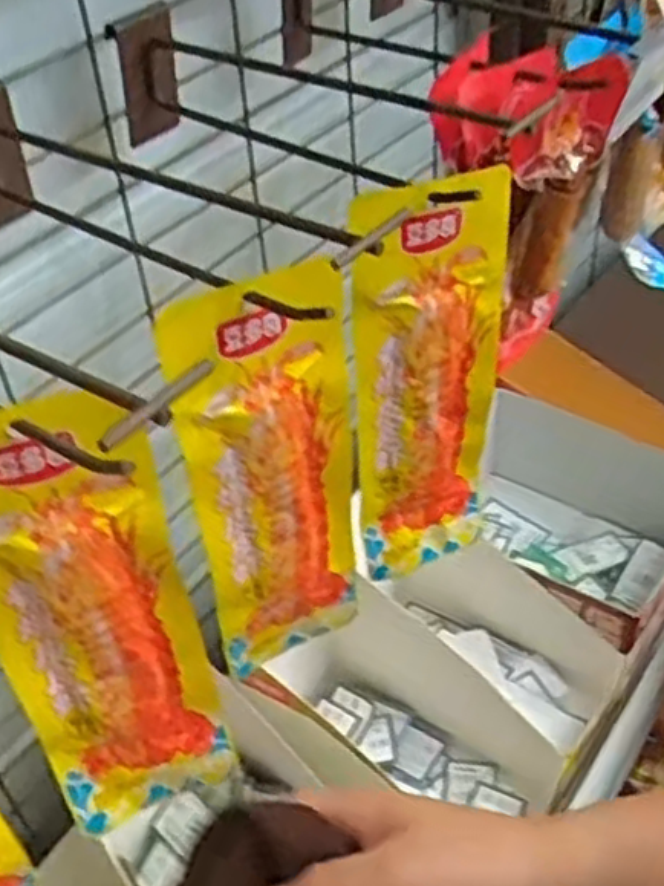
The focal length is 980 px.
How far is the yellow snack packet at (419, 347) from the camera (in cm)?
47.6
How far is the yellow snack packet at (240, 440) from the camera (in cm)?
42.4
